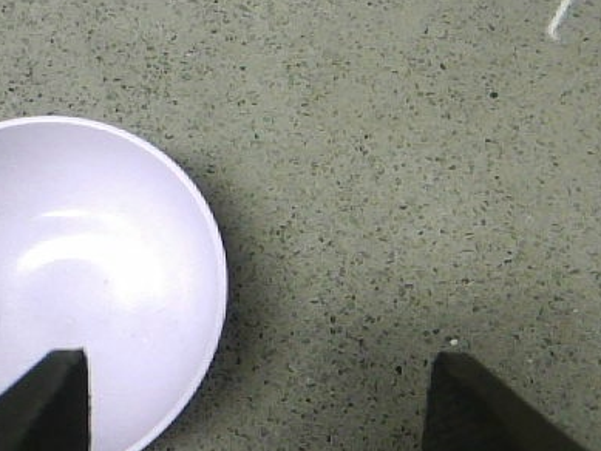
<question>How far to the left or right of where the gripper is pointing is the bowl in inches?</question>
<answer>left by 3.4</answer>
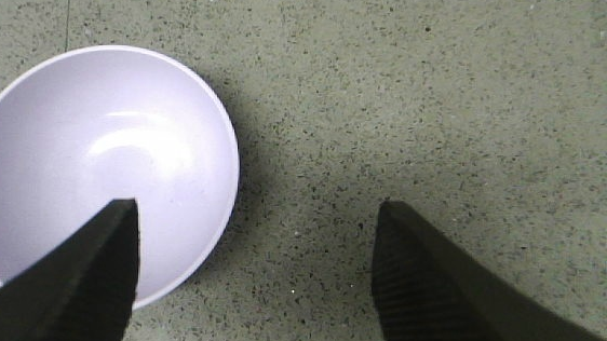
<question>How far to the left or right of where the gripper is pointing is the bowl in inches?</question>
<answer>left by 3.4</answer>
